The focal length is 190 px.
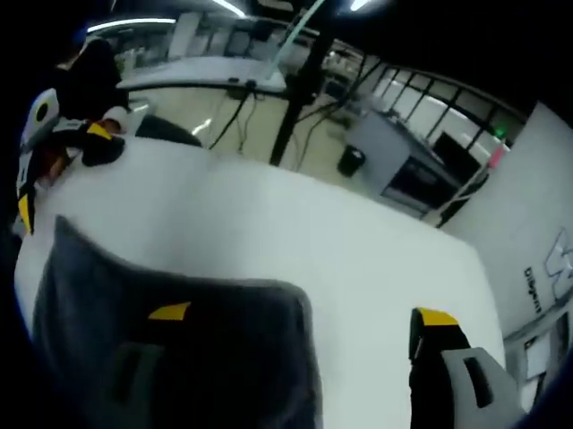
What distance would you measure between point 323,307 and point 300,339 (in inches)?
1.78

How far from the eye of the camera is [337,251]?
24.1cm

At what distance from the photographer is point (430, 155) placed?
5.164 feet

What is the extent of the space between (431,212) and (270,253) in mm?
2525

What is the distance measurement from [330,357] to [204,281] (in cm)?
14.1

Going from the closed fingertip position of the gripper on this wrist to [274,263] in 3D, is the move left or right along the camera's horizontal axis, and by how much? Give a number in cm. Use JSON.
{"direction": "left", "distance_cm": 3.6}

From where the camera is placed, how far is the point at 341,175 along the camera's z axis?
6.741ft

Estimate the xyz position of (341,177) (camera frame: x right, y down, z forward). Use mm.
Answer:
(486, -498, 2021)

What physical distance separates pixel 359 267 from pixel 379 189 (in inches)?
72.32

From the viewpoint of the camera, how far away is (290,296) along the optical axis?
0.176 m

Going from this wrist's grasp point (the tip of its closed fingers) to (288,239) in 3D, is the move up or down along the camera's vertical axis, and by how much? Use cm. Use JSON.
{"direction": "up", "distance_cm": 3.6}

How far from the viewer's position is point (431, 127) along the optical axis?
303.7cm

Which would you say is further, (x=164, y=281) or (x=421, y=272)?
(x=421, y=272)

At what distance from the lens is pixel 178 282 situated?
13.1 cm

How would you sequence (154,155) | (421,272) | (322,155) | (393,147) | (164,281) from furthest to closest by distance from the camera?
(322,155) → (393,147) → (421,272) → (154,155) → (164,281)

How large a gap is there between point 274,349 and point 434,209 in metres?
2.560

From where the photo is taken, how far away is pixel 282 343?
0.135 metres

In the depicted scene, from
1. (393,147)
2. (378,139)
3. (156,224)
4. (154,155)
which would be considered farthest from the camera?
(378,139)

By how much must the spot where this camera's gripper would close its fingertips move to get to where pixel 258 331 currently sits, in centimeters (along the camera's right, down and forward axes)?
(-4.2, 3.1, 0.4)

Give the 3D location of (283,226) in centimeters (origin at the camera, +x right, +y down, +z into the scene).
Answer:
(-1.7, 0.5, 23.3)

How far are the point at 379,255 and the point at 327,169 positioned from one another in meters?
1.901

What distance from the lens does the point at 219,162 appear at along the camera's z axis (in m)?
0.267

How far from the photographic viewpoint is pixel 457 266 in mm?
360

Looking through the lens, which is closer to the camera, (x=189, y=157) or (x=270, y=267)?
(x=270, y=267)

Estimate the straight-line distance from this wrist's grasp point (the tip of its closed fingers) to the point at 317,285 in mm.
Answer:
72

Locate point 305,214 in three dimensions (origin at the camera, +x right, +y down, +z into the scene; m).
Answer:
(0.011, -0.010, 0.262)

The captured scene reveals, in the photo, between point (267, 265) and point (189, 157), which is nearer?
point (267, 265)
